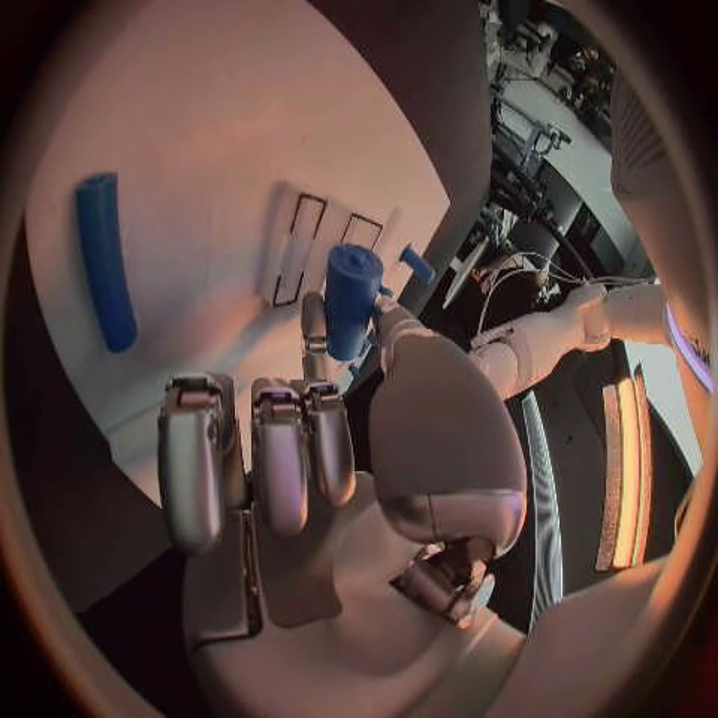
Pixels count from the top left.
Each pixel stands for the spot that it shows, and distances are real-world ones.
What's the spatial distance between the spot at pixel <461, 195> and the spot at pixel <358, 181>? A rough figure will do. about 11 in
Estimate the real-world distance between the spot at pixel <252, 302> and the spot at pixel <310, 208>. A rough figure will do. about 2 in
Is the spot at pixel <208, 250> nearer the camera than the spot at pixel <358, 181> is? yes
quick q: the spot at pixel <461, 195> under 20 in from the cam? yes
